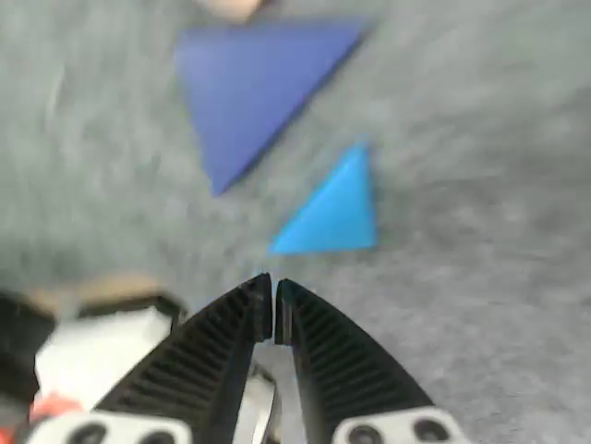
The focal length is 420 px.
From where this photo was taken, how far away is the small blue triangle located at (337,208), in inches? The z-distance from the camera to the small blue triangle located at (337,208) is 5.1 in.
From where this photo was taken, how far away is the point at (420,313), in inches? The z-distance from the camera to the point at (420,313) is 6.1 in.
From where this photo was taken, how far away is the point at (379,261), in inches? The z-distance from the camera to the point at (379,261) is 5.7 in.
